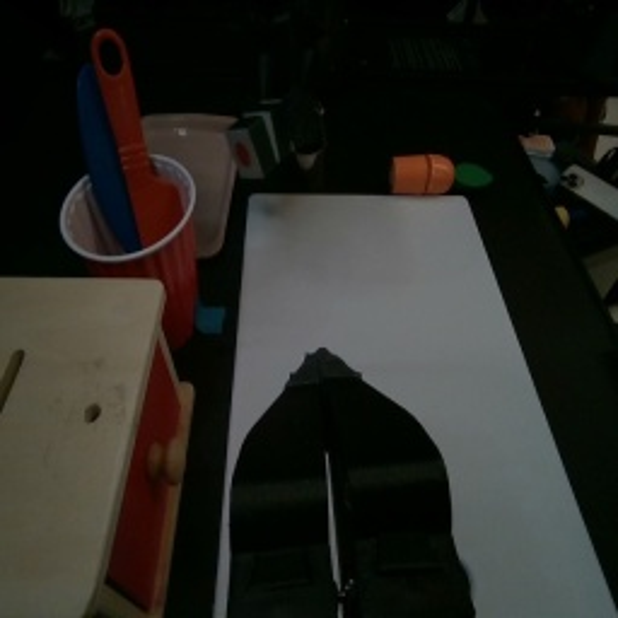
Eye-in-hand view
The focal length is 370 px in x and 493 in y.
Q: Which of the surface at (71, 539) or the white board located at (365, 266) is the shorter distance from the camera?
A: The surface at (71, 539) is nearer.
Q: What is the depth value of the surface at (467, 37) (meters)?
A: Close to 0.671 m.
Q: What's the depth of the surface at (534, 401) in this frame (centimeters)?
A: Around 30.9 cm.
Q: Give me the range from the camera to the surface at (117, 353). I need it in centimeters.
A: It's 21.3 cm away.
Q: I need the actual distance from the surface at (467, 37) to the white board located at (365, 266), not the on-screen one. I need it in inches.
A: Approximately 19.6 in.
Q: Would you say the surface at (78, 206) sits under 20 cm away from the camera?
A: no
